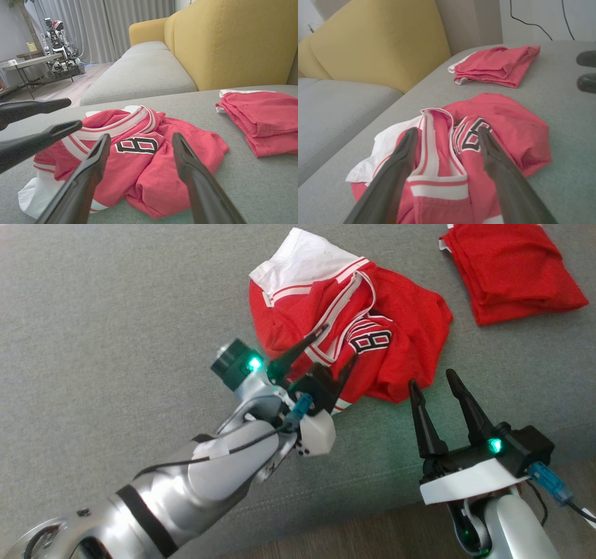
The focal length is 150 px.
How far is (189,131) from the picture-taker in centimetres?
27.2

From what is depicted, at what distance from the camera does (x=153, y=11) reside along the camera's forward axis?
135.67 inches

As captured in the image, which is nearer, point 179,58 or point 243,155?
point 243,155

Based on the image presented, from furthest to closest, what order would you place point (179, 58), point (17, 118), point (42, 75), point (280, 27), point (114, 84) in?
point (42, 75) → point (179, 58) → point (114, 84) → point (280, 27) → point (17, 118)

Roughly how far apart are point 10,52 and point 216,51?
348.2 centimetres

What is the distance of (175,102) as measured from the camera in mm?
432

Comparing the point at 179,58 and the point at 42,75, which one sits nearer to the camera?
the point at 179,58

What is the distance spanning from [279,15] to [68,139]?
0.696 metres

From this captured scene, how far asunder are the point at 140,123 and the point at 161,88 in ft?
1.446

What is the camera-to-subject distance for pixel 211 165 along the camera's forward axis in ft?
0.665

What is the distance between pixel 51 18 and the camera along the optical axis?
11.439ft

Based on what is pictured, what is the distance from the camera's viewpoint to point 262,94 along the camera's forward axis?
32.0cm

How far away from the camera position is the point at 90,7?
3406 mm

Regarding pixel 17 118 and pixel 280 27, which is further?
pixel 280 27

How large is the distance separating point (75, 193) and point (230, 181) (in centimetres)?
21.1

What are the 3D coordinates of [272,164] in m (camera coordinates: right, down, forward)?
(0.178, 0.074, 0.221)

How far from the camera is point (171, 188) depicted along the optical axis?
0.169 m

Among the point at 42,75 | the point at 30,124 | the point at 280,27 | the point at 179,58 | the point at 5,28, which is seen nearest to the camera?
the point at 30,124

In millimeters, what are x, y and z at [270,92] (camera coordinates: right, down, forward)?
(244, -39, 322)

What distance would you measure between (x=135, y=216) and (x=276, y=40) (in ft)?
2.236

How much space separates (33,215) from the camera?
0.184 m

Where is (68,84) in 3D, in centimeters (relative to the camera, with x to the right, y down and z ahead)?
(-132.2, -44.3, 244.5)

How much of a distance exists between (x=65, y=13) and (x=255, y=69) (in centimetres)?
421.2
